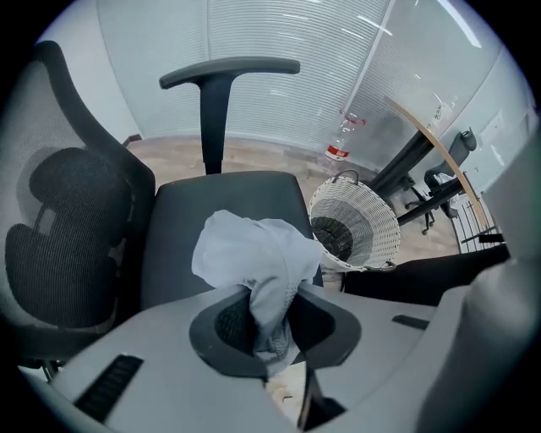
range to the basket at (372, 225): 0.557 meters
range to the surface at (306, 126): 0.986 meters
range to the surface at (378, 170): 1.199 meters
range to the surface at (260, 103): 0.851 meters
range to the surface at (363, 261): 0.496 meters
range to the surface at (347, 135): 0.797 meters
